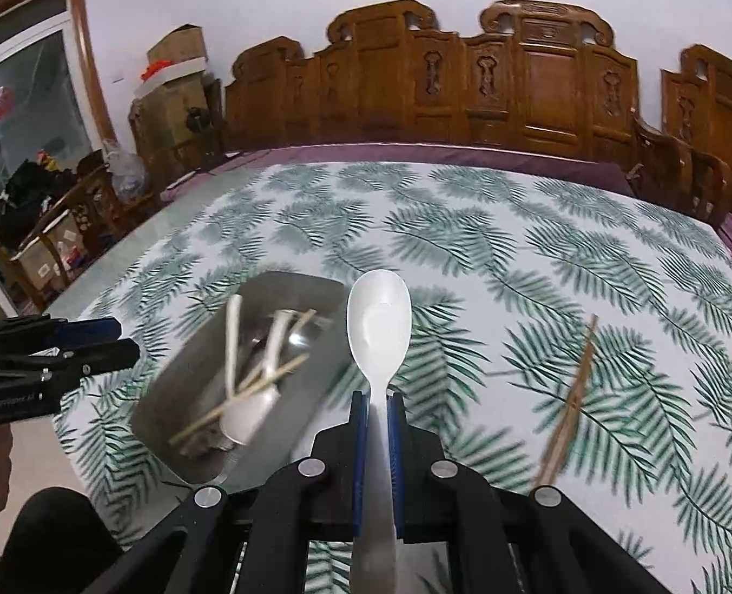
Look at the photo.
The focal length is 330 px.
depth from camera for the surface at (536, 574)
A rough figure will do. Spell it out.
Two inches
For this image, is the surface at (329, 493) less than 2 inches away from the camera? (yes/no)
No
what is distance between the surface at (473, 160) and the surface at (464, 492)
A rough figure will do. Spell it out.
Forty-four inches
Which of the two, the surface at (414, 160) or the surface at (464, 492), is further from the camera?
The surface at (414, 160)
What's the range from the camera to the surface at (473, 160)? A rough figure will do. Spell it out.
Forty inches
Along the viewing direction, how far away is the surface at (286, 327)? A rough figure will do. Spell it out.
Twelve inches
